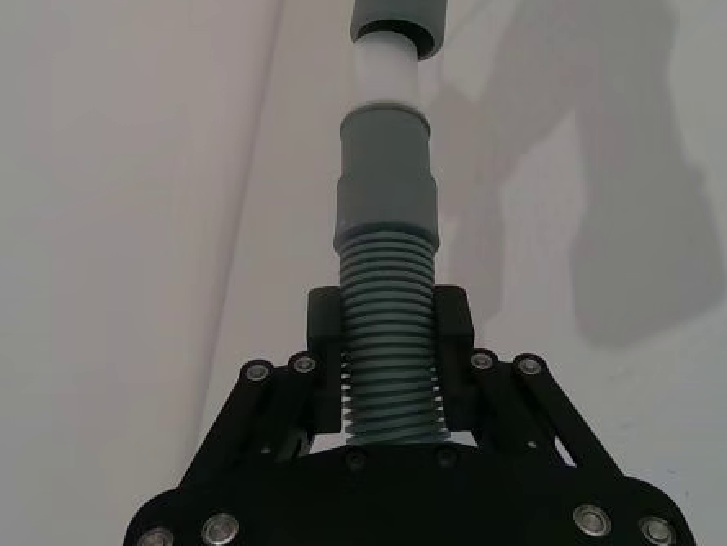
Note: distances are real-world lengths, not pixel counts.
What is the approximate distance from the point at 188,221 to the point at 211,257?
5.0cm

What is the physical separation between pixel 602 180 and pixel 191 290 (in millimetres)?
270

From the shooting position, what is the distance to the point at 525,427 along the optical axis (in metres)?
0.140

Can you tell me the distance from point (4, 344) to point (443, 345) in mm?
318

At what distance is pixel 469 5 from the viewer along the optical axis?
354 mm

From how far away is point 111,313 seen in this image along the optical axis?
0.427 metres

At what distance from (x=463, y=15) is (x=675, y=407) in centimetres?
23.9

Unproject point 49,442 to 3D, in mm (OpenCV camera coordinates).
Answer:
(-188, 101, 389)

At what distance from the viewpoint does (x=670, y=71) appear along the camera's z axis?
0.266 metres

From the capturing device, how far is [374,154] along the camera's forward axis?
0.543 ft

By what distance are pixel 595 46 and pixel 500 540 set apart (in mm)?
254

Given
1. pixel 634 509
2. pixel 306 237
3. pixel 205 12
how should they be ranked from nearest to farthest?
pixel 634 509 < pixel 306 237 < pixel 205 12

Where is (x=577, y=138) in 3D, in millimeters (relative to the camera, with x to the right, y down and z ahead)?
(95, -60, 283)

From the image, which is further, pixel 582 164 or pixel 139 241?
pixel 139 241

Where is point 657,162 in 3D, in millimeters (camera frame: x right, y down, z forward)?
(119, -45, 256)

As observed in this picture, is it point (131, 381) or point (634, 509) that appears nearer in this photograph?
point (634, 509)

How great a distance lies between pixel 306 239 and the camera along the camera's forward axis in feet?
1.215

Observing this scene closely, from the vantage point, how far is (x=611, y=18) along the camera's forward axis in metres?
0.295

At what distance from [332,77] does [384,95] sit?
25.7 centimetres

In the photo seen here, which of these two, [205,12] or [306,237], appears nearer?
[306,237]

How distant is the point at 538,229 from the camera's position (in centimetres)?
27.8

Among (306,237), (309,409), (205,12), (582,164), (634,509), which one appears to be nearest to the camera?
(634,509)

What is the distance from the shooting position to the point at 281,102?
43.7cm
